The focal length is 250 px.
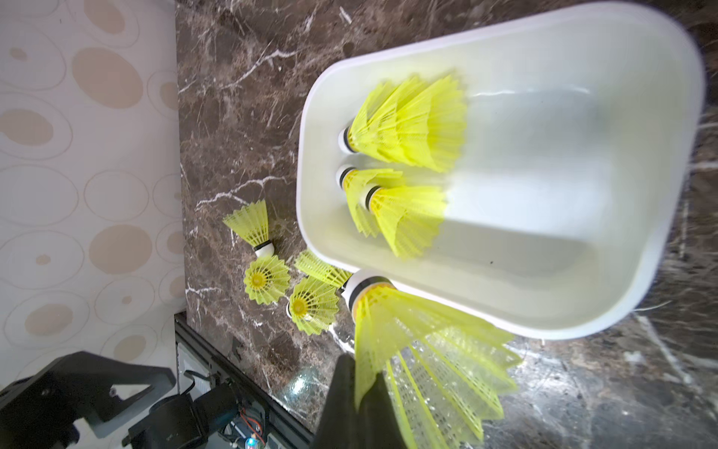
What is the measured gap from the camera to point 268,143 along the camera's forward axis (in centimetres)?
37.9

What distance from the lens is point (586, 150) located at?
0.171 metres

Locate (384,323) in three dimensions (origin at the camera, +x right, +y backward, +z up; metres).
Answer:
(0.010, -0.095, -0.036)

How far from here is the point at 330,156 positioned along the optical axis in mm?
272

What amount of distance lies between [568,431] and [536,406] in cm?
2.3

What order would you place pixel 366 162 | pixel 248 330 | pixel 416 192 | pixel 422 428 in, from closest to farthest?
pixel 422 428 < pixel 416 192 < pixel 366 162 < pixel 248 330

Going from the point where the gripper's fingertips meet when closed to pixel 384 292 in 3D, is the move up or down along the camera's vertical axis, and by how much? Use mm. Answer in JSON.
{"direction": "up", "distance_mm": 21}

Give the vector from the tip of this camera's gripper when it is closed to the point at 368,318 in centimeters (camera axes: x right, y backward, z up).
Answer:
(0.4, -0.7, 1.5)

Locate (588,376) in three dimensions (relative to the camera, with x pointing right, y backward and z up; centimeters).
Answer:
(16.8, -18.2, -10.4)

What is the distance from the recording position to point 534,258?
0.630 feet

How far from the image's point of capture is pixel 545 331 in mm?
138

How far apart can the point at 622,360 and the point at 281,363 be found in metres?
0.399

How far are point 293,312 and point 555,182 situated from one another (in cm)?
29.9

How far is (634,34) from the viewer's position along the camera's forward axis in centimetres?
11.3

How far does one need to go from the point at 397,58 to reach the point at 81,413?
349mm

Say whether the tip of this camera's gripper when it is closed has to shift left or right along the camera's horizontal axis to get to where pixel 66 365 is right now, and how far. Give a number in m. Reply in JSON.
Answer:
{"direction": "left", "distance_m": 0.220}

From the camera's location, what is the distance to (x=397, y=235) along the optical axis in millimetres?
210

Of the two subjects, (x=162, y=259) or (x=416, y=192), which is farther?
(x=162, y=259)

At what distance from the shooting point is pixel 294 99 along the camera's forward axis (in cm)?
34.0

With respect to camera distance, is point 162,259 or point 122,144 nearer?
point 122,144

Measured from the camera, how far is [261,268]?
36.7 cm

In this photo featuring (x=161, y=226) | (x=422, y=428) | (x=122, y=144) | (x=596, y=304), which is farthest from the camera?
(x=161, y=226)

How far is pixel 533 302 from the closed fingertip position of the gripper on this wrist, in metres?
0.133

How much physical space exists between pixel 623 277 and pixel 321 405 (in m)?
0.364

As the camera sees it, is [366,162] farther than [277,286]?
No

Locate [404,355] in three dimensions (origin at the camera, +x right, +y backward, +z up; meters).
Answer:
(0.016, -0.088, -0.043)

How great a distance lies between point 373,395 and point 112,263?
0.729 meters
